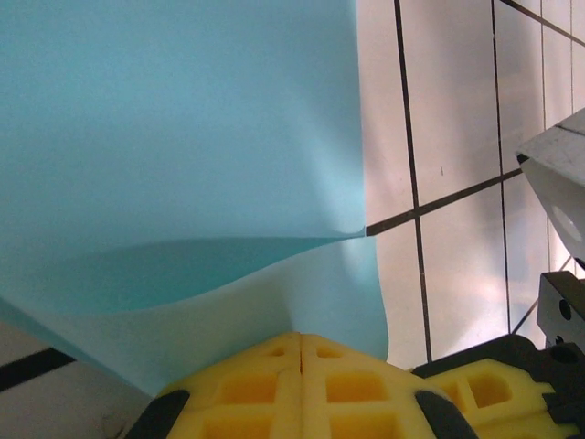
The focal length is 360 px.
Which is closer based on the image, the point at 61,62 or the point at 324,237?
the point at 61,62

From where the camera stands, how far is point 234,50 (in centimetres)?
8.4

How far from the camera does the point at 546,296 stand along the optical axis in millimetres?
127

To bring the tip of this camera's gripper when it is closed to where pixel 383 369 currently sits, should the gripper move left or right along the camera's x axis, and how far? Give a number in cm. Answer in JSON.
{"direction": "right", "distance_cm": 1.7}

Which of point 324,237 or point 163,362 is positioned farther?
point 324,237

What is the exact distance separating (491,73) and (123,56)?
19.4 centimetres

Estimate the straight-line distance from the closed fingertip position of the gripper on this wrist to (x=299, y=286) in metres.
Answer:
0.017

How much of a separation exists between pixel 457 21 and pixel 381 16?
0.210ft

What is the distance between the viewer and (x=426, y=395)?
6.3cm

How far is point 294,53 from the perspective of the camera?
0.097m

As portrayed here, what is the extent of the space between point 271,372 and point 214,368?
1.2 centimetres

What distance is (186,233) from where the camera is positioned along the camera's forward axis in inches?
3.02

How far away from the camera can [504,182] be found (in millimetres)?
211

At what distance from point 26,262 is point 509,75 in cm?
25.1

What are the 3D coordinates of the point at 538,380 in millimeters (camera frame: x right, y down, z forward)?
(67, 43, 97)

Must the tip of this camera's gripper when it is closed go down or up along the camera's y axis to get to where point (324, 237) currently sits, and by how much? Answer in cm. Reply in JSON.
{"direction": "up", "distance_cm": 3.0}

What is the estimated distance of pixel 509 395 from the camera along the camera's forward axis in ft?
0.320

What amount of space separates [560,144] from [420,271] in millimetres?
77

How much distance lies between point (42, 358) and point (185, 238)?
0.032 meters

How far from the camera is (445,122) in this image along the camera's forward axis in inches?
6.21

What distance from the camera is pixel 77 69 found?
0.205 ft

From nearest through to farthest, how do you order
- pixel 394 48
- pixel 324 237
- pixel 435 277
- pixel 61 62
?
1. pixel 61 62
2. pixel 324 237
3. pixel 394 48
4. pixel 435 277

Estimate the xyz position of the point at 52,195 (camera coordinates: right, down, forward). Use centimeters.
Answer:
(-4.0, -0.4, 6.0)

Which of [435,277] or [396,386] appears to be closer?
[396,386]

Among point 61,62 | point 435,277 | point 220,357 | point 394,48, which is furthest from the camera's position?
point 435,277

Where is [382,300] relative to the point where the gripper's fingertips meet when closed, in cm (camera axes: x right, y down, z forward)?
(3.1, -0.6, 3.4)

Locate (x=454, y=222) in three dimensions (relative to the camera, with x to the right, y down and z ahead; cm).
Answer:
(7.6, 0.1, 16.7)
